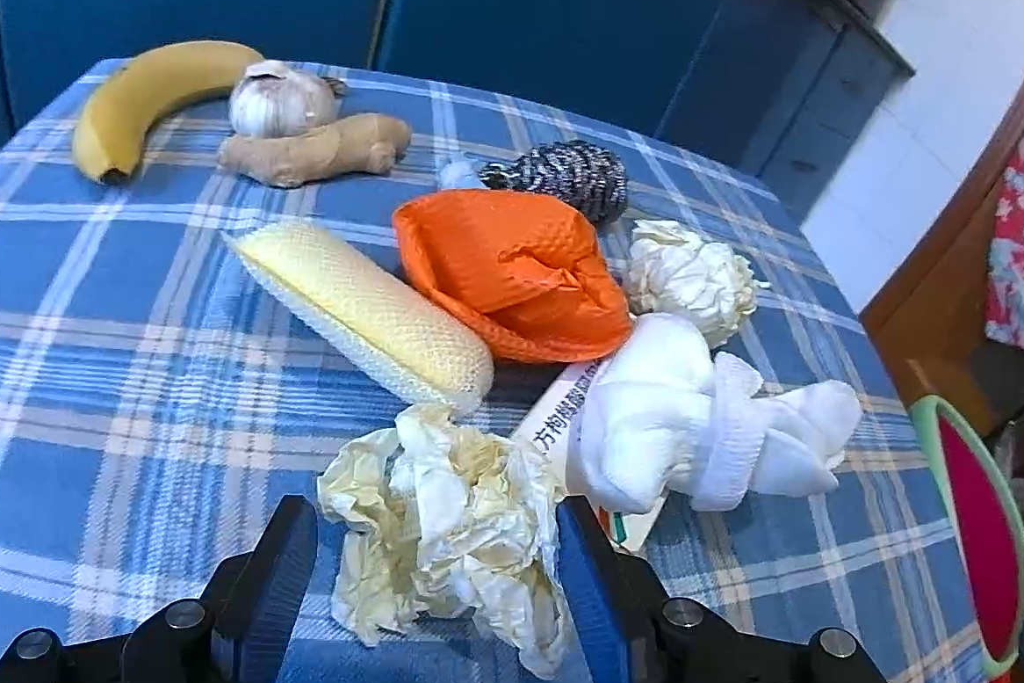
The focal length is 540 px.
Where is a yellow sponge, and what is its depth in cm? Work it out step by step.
Position in the image: (362, 313)
Opposite edges: (334, 347), (388, 271)
Size in pixels = √((388 − 334)² + (347 − 271)²) = 93 px
Actual size ≈ 2.7 cm
Depth = focal length × actual size ÷ size in pixels = 540 × 2.7 ÷ 93 = 15.7 cm
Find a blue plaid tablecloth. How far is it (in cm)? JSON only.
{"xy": [39, 382], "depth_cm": 14.2}
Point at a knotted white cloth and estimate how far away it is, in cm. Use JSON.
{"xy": [697, 427], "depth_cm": 13.1}
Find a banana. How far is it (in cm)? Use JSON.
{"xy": [148, 97], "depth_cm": 22.1}
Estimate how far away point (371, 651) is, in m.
0.123
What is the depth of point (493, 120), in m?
0.313
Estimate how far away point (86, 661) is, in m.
0.064
